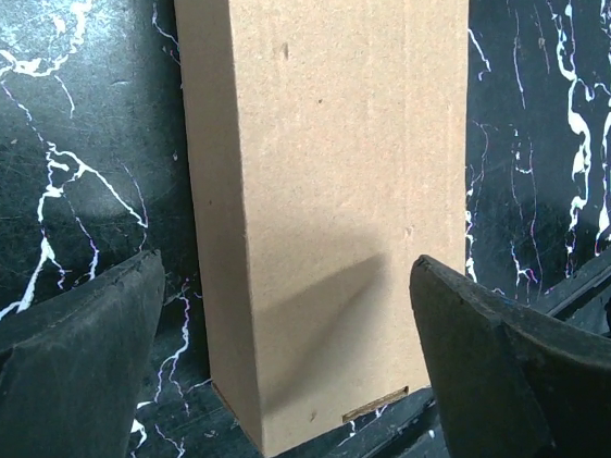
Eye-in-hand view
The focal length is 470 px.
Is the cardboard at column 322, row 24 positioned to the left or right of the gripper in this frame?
right
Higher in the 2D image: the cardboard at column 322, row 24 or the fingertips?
the cardboard at column 322, row 24
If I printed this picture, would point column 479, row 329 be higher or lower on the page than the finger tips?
lower
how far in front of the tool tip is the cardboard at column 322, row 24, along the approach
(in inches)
1.7
